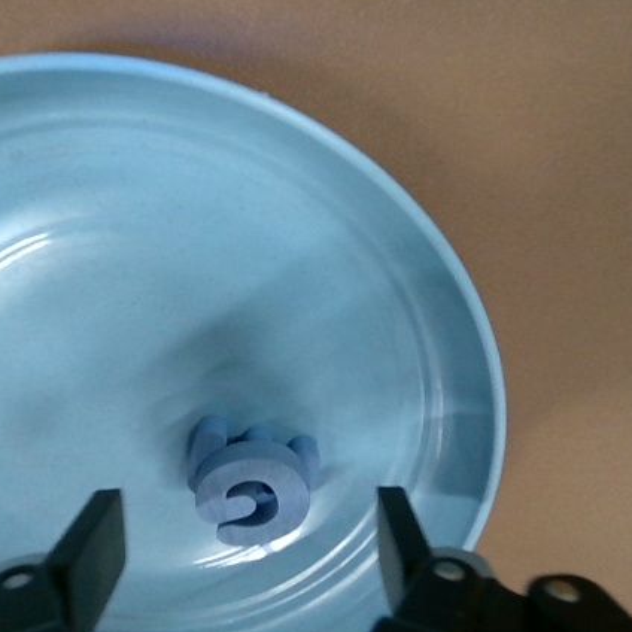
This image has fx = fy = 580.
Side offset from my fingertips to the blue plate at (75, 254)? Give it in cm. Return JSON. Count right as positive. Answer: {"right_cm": -4.4}
